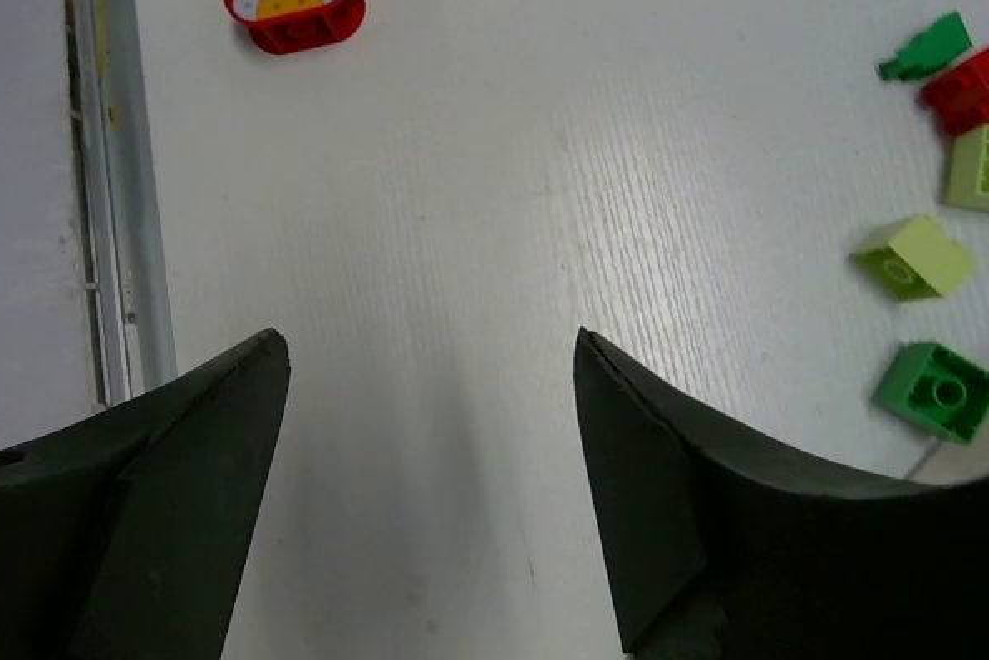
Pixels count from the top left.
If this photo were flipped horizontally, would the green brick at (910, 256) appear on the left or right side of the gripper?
left
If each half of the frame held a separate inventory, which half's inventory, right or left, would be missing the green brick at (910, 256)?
left
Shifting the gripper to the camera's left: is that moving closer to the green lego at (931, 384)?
no
